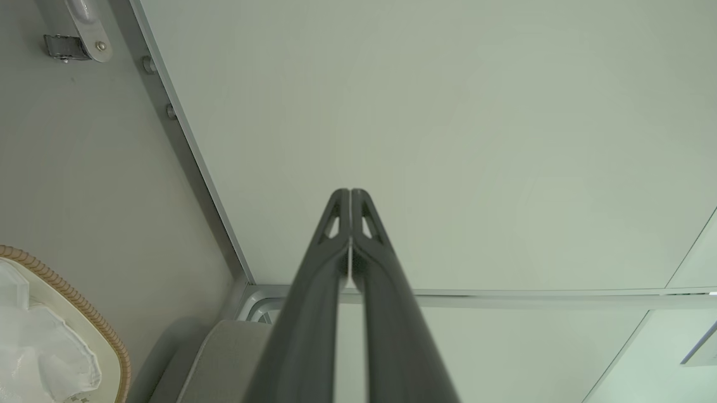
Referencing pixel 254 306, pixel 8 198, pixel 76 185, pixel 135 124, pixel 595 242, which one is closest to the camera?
pixel 8 198

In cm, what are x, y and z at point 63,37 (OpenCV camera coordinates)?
(-43.7, -24.3, 39.9)

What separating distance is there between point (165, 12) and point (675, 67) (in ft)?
2.805

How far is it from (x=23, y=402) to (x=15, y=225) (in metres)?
0.227

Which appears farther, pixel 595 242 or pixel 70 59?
pixel 595 242

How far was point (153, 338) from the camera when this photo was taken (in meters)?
0.635

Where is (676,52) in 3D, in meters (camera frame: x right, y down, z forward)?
(0.499, -0.232, 0.466)

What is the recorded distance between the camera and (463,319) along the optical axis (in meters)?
0.931

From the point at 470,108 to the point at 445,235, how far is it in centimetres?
32.0

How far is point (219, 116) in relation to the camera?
60.9 cm

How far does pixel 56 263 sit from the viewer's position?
435mm

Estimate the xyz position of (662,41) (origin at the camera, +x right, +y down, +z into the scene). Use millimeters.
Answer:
(471, -246, 459)

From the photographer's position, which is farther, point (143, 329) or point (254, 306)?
point (254, 306)

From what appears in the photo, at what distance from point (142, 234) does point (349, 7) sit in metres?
0.587

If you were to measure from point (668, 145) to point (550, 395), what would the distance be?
101.9 cm

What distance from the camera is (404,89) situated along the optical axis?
21.57 inches

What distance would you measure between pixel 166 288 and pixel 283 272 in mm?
310

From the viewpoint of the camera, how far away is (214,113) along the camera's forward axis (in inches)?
23.81

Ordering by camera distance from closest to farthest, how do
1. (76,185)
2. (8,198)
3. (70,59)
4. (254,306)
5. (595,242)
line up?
(8,198) < (70,59) < (76,185) < (595,242) < (254,306)

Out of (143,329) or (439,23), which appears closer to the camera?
(439,23)

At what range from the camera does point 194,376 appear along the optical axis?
585 mm

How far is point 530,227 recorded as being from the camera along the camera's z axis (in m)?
0.714

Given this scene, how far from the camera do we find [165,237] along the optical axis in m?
0.673
